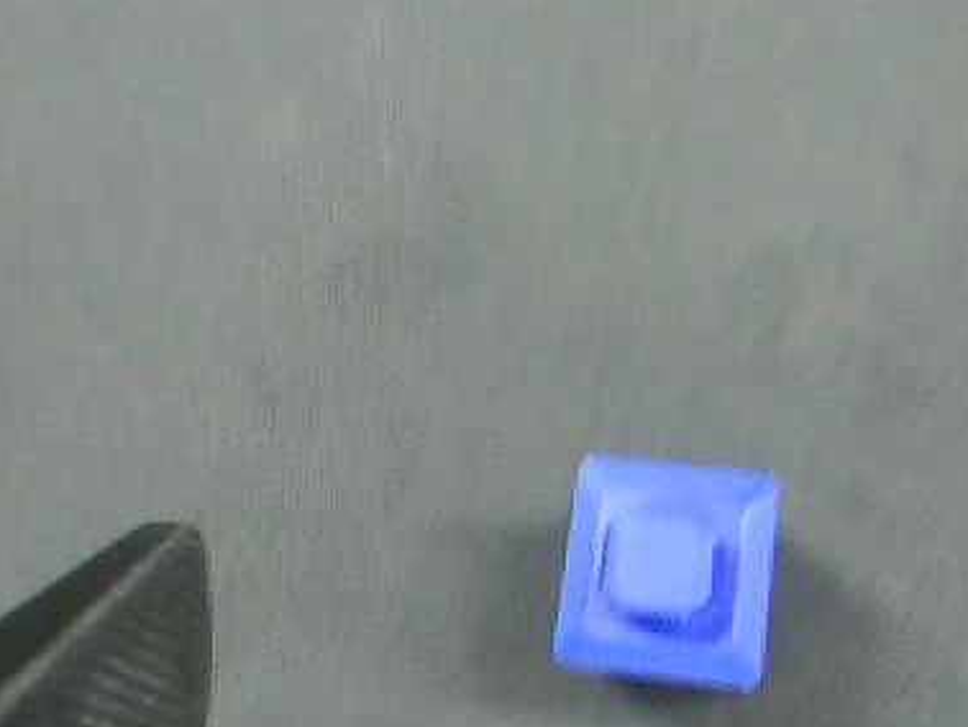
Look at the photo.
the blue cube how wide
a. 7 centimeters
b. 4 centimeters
b
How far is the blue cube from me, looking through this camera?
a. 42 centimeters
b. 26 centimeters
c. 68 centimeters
b
